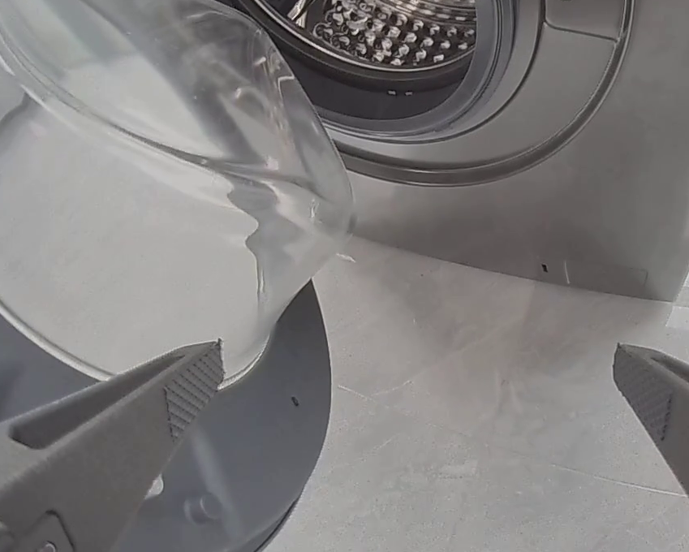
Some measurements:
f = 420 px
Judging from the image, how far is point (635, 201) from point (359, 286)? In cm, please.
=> Between point (635, 201) and point (359, 286), the distance is 46.7 cm.
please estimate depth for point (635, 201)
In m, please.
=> From the lens, point (635, 201) is about 0.288 m away.
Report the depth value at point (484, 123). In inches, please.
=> Point (484, 123) has a depth from the camera of 11.3 in.
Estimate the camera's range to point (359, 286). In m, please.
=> The estimated depth of point (359, 286) from the camera is 0.702 m.
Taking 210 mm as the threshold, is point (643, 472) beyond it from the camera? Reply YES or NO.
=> YES
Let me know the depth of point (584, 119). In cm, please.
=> The camera sees point (584, 119) at a depth of 23.2 cm.
